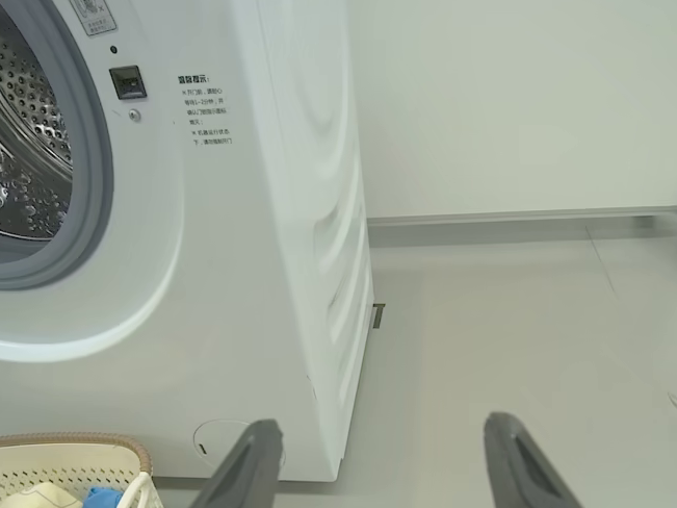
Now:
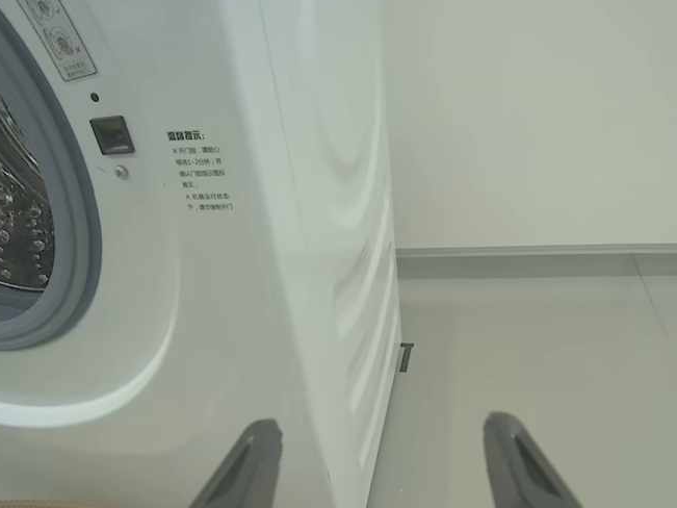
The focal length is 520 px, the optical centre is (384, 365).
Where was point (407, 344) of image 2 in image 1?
[379, 304]
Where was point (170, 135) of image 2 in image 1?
[180, 79]
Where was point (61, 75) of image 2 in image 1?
[85, 31]
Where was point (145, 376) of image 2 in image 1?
[150, 306]
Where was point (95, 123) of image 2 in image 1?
[113, 72]
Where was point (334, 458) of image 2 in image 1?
[319, 381]
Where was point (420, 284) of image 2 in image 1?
[390, 251]
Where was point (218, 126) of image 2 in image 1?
[222, 71]
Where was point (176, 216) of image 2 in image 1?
[183, 152]
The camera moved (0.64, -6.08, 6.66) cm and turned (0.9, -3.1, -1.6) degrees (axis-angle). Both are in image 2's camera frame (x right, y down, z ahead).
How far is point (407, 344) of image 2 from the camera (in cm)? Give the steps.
Same point in image 1: (379, 304)
Lens distortion: small
Without the rotation = (379, 304) rotated by (-0.9, 3.1, 1.6) degrees = (409, 312)
Parallax in y = 312 - 344 = -32 px
Pixels from centre = 312 - 365 = -53 px
Depth = (focal length * move down - pixels from centre * move ahead) / parallax = (520 * (-6.08) - (-53) * 6.66) / (-32) = (-3161.6 - (-352.98)) / (-32) = -2808.62 / (-32) = 87.8 cm
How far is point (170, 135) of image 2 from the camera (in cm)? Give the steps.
Same point in image 1: (180, 79)
Lens distortion: small
Without the rotation = (180, 79) rotated by (-0.9, 3.1, 1.6) degrees = (221, 90)
Parallax in x = 221 - 170 = 51 px
Pixels from centre = 221 - 384 = -163 px
Depth = (focal length * move right - pixels from centre * move ahead) / parallax = (520 * 0.64 - (-163) * 6.66) / 51 = (332.8 - (-1085.58)) / 51 = 1418.38 / 51 = 27.8 cm
